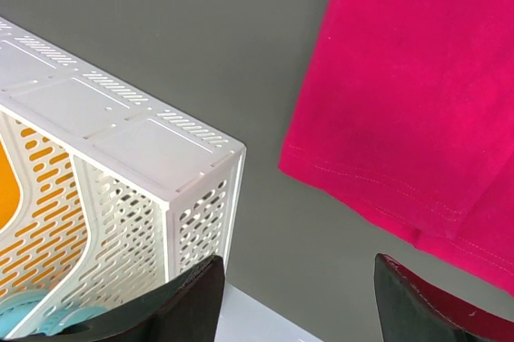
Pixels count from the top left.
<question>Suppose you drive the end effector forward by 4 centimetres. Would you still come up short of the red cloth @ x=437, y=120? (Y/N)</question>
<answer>Y</answer>
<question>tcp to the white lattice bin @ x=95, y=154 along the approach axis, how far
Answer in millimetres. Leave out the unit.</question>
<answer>98</answer>
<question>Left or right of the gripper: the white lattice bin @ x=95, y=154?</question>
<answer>left</answer>
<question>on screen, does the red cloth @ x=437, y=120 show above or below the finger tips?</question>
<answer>above</answer>
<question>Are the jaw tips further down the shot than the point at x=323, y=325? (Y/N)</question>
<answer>N</answer>
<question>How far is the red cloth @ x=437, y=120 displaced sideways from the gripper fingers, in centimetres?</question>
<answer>right 7.7</answer>
